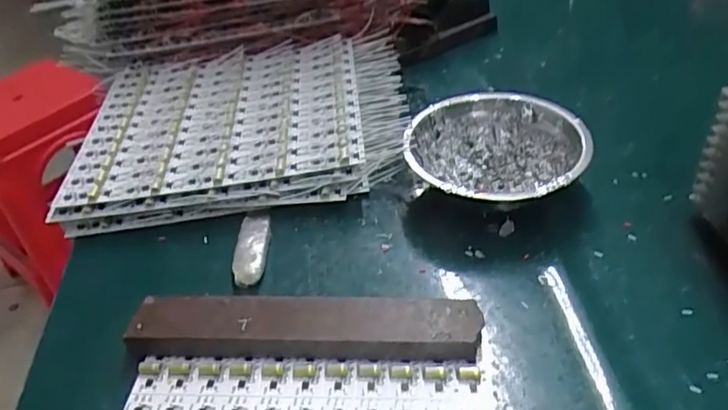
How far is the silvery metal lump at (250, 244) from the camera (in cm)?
39.0
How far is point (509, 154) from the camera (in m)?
0.390
